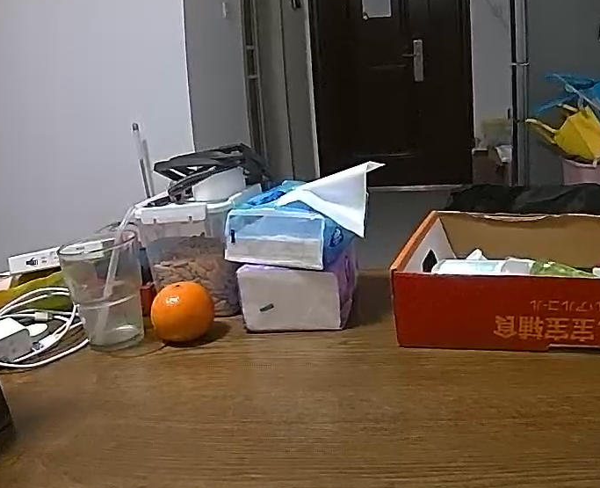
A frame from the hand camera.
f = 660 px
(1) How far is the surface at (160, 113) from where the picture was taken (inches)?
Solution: 114.5 in.
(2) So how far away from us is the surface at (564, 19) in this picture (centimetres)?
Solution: 284.3 cm.
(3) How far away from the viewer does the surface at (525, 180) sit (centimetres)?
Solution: 314.7 cm.
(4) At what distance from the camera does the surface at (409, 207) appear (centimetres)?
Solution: 433.0 cm.
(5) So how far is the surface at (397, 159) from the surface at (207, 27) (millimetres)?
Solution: 2265 mm.
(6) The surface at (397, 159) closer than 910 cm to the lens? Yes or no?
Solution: Yes.
